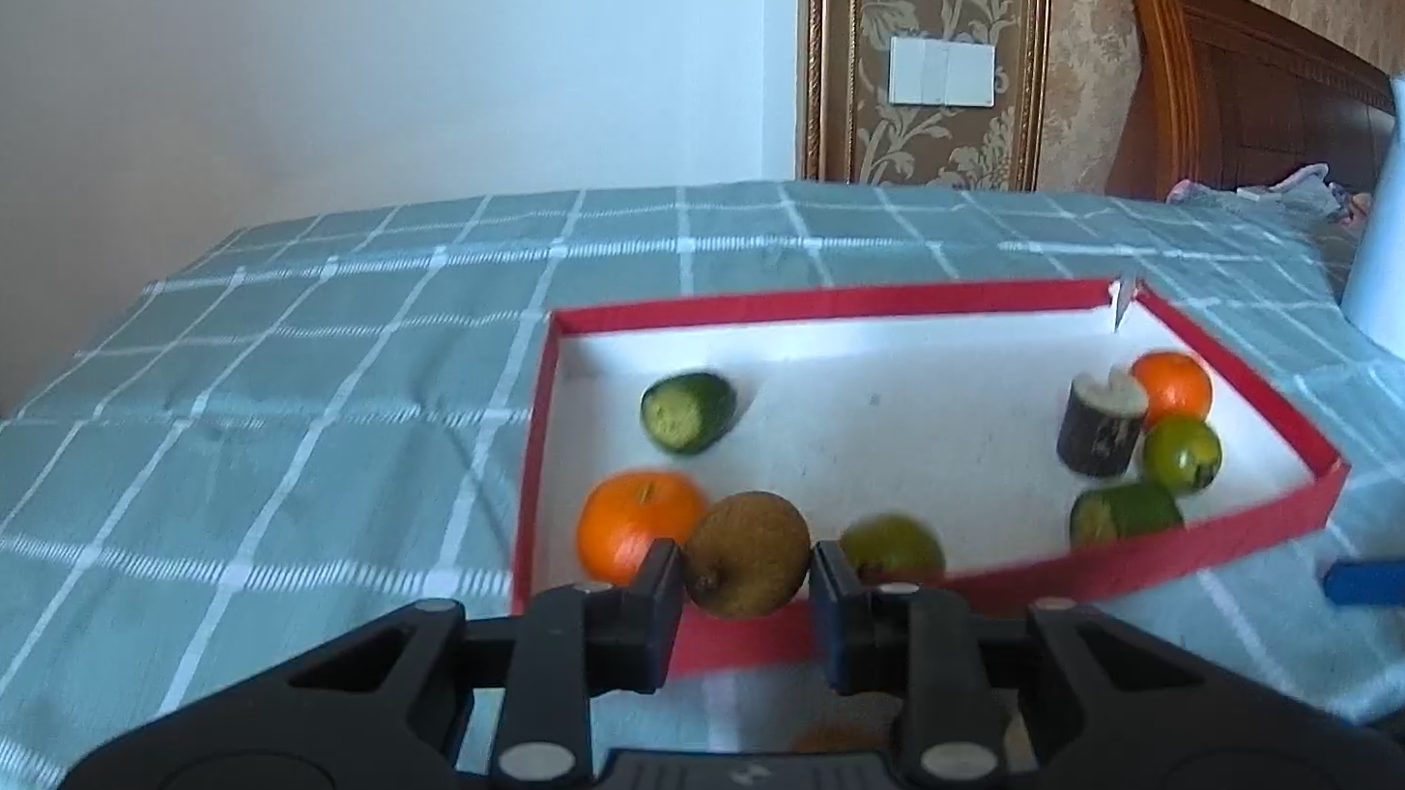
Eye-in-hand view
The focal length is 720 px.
Prompt: The brown fruit at (749, 547) doesn't move. Which direction in the frame, up or down, does the cut green fruit at (684, 411) have to travel to reach it?
A) up
B) down
Response: B) down

Prompt: Would a robot that picked up the brown fruit at (749, 547) and carried it to the cut green fruit at (684, 411) need to move it farther from the camera or closer to the camera?
A) farther
B) closer
Response: A) farther

Prompt: Would a finger opening of 2.7 cm be too small for the cut green fruit at (684, 411)?
A) No
B) Yes
Response: B) Yes

Prompt: In camera-relative terms, what left/right, up/down and forward/back movement carries the orange at (636, 508) to the position of the cut green fruit at (684, 411)?
A) right by 0.8 cm, up by 2.5 cm, forward by 6.9 cm
B) right by 0.8 cm, down by 2.5 cm, forward by 6.9 cm
Response: A) right by 0.8 cm, up by 2.5 cm, forward by 6.9 cm

